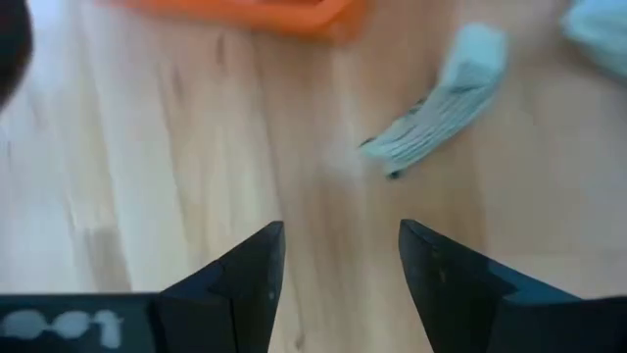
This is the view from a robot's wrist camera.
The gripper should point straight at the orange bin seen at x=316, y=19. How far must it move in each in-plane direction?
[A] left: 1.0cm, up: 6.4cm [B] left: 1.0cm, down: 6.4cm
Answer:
A
